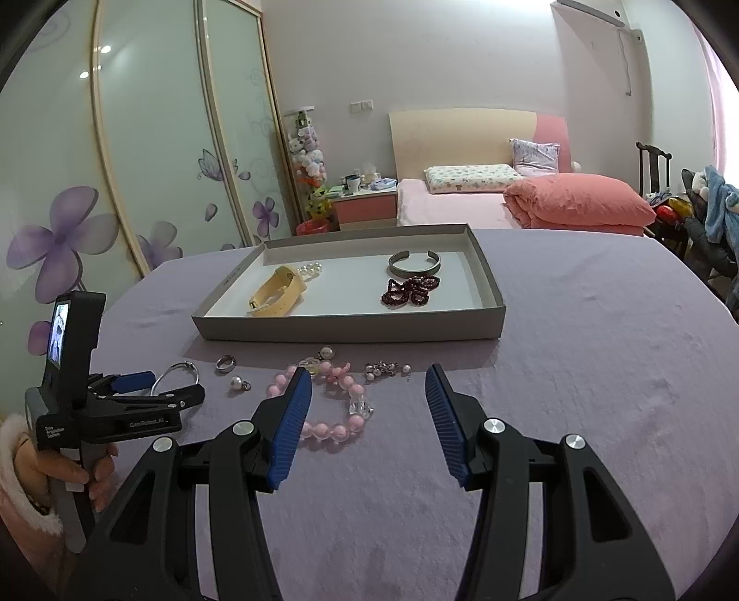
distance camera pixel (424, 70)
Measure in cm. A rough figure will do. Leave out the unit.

160

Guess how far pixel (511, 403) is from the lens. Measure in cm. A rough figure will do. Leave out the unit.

18

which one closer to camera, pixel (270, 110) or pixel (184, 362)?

pixel (184, 362)

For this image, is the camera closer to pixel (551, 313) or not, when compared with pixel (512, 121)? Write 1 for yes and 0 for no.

1

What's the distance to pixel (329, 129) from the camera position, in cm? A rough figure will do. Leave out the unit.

195

